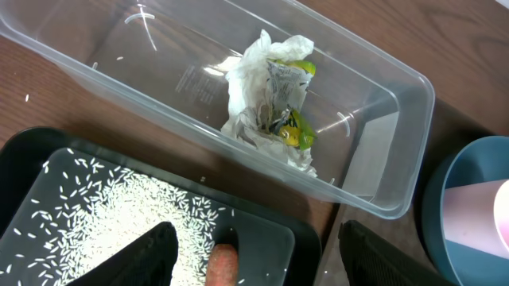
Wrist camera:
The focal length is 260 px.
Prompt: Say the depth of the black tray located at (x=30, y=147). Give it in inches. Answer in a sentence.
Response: The camera is 8.3 inches from the black tray.

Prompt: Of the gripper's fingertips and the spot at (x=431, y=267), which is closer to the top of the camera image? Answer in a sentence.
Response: The gripper's fingertips are closer to the top edge than the spot at (x=431, y=267).

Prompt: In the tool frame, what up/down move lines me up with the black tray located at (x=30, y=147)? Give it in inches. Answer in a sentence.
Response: It's 0.9 inches down in the gripper's frame.

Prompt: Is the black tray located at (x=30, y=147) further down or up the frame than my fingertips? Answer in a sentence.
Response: In the frame, the black tray located at (x=30, y=147) appears further up.

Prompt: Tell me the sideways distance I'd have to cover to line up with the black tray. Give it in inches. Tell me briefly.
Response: Just about 7.3 inches left.

